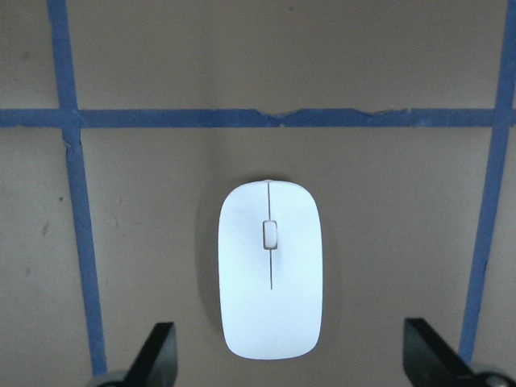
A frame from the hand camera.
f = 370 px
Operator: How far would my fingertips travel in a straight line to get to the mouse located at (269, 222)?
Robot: approximately 61 millimeters
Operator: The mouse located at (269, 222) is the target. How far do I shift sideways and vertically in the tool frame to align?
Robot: 7 millimeters to the left, then 39 millimeters up
